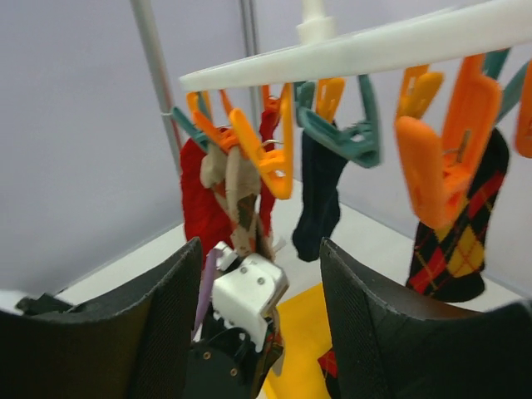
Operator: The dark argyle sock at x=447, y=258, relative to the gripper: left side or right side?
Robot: Going by the photo, right.
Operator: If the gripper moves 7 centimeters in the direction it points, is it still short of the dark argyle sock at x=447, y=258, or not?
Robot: Nope.
